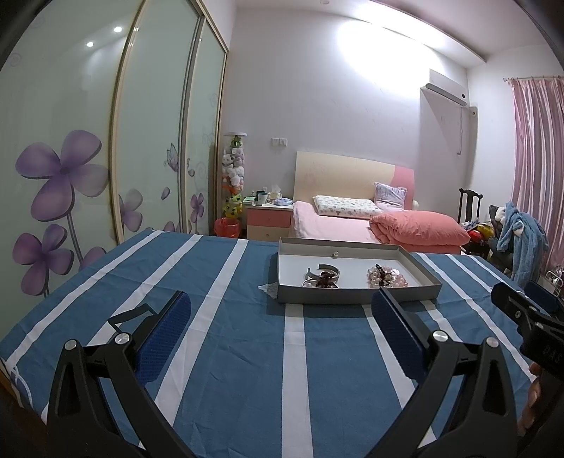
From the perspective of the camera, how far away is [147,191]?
42.42 inches

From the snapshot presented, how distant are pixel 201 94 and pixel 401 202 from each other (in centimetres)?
235.2

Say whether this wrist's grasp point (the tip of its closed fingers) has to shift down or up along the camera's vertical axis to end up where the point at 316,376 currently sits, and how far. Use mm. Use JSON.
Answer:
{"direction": "down", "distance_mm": 133}

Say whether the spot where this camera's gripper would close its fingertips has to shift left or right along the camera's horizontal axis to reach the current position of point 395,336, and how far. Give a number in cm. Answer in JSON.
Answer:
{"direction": "right", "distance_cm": 4.8}

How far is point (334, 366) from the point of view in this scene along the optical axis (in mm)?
215

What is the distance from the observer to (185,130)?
137.8 cm

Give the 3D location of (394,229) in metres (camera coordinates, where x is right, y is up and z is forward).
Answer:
(0.743, -0.006, 1.298)

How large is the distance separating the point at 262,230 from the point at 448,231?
1.674 metres

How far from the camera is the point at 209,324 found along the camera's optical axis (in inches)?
10.60

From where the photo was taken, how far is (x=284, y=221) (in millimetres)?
2131

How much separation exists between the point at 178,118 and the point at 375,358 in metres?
1.678

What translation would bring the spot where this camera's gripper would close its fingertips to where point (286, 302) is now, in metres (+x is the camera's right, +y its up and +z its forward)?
(0.008, -0.082, 0.201)

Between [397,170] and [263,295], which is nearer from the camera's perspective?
[263,295]

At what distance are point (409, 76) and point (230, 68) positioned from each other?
2.250 meters

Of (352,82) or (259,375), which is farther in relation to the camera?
(352,82)

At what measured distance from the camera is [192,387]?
0.169 metres

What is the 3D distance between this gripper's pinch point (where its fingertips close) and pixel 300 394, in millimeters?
148

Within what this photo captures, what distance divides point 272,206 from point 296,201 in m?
0.332

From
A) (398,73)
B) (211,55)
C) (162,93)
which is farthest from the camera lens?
(398,73)

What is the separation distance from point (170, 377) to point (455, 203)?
3500mm

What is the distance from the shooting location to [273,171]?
232.9 cm

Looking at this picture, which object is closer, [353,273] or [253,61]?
[353,273]

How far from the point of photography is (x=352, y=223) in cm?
182.1

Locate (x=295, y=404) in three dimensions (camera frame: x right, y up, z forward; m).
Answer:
(0.014, -0.178, 0.165)

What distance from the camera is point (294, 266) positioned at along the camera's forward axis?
0.456 m

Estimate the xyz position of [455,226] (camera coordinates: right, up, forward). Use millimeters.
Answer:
(1257, 16, 1206)

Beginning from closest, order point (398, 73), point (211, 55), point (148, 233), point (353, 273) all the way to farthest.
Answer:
point (353, 273), point (148, 233), point (211, 55), point (398, 73)
